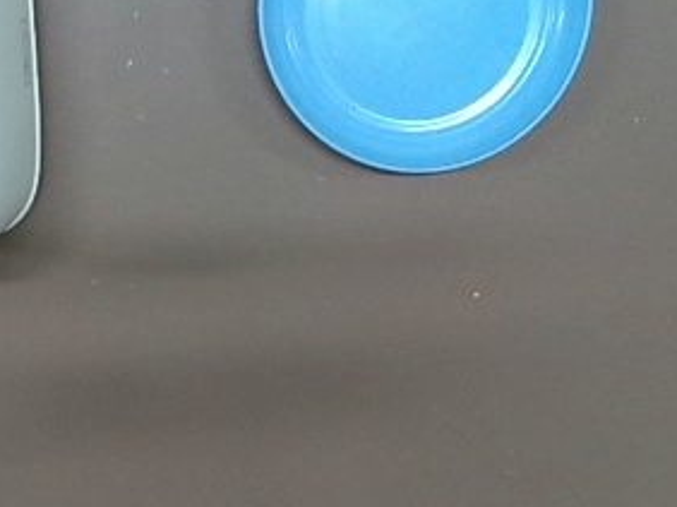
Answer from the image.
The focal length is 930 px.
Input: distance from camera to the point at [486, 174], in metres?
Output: It's roughly 0.612 m from the lens.
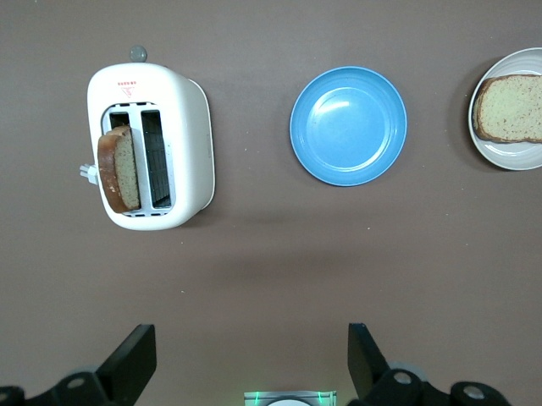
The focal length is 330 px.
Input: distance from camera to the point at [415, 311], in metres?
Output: It's roughly 0.646 m from the lens.
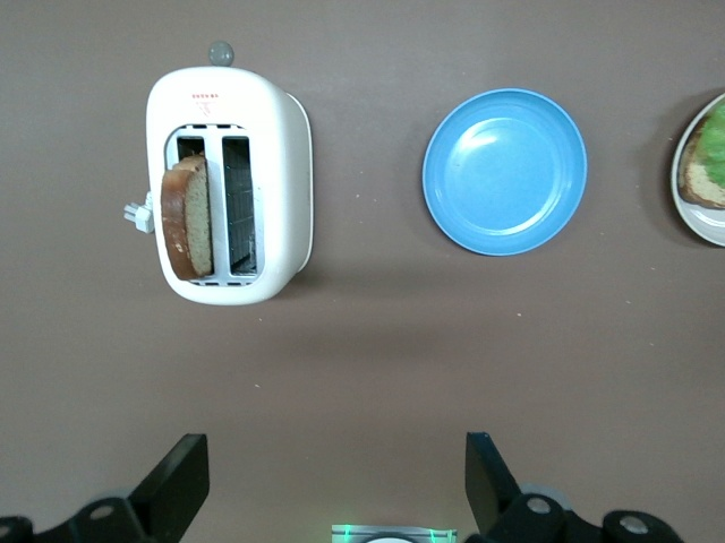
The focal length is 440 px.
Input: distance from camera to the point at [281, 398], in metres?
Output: It's roughly 0.630 m from the lens.
